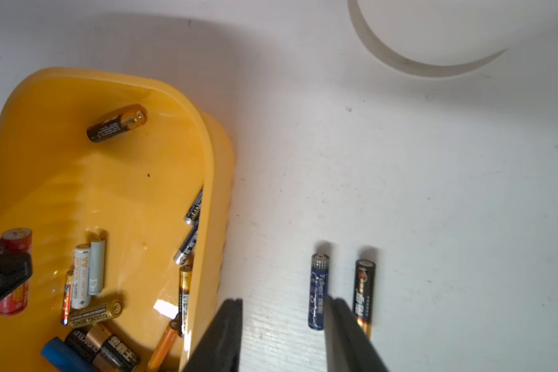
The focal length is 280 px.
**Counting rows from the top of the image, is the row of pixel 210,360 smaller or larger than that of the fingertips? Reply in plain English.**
The row number is larger for pixel 210,360.

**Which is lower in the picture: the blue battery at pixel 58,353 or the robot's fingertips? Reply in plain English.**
The blue battery at pixel 58,353 is lower in the picture.

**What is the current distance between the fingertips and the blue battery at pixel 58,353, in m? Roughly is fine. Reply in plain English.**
The Euclidean distance from the gripper fingertips to the blue battery at pixel 58,353 is 0.25 meters.

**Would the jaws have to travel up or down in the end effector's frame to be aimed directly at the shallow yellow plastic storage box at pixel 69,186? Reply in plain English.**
In the end effector's frame, pointing straight at the shallow yellow plastic storage box at pixel 69,186 requires the gripper to move down.

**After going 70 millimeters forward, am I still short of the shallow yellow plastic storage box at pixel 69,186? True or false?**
True.

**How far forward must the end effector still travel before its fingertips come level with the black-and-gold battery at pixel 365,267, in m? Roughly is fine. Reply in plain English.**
The forward distance from the fingertips along the gripper's axis to the black-and-gold battery at pixel 365,267 is 0.08 meters.

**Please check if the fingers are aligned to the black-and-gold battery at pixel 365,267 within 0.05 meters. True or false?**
False.

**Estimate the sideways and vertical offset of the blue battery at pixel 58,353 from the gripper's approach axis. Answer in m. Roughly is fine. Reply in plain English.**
The sideways and vertical offset from the gripper's axis to the blue battery at pixel 58,353 is 0.18 meters left and 0.15 meters down.

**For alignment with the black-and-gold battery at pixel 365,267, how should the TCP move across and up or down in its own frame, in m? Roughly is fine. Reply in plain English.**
To center the black-and-gold battery at pixel 365,267 on the tool axis, the gripper moves 0.06 meters right and 0.07 meters down.

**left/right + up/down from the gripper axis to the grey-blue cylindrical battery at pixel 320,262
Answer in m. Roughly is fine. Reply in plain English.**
To line the gripper up with the grey-blue cylindrical battery at pixel 320,262 in its own frame, it should move 0.03 meters right and 0.07 meters down.

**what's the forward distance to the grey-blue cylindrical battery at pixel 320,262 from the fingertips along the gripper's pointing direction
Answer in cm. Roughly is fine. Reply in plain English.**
The fingertips would come level with the grey-blue cylindrical battery at pixel 320,262 after a forward move of 9 centimeters.

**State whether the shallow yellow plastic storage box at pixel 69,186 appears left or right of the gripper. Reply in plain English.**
To line up with the shallow yellow plastic storage box at pixel 69,186, the gripper must shift left.

